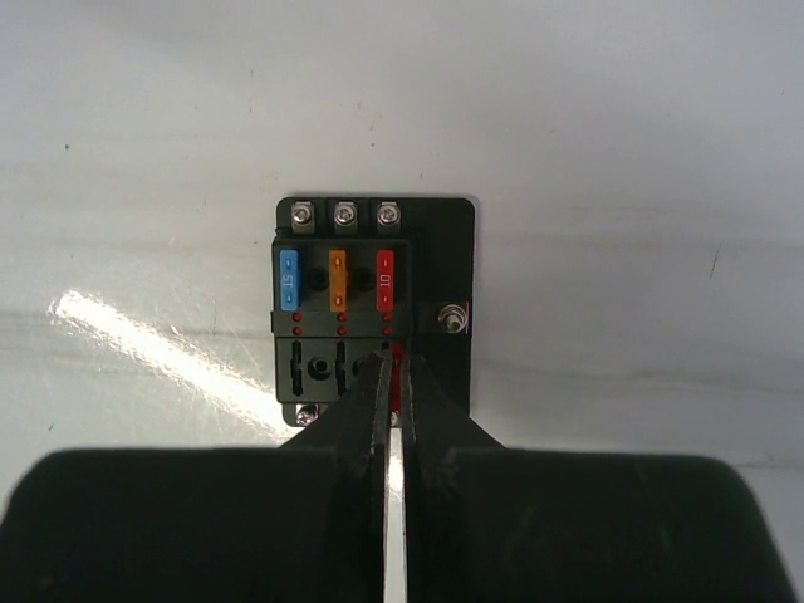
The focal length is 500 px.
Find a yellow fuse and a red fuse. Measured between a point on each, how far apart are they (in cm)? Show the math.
Yellow fuse: at (336, 256), depth ≈ 16.4 cm
Red fuse: at (383, 256), depth ≈ 16.4 cm
Offset across the image ≈ 1.6 cm
Depth offset = 16.4 − 16.4 = 0.0 cm
Distance = √(offset across the image² + depth offset²) = √(1.6² + 0.0²) = 1.6 cm
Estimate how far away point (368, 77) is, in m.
0.173
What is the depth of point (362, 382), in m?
0.113
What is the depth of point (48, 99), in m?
0.176
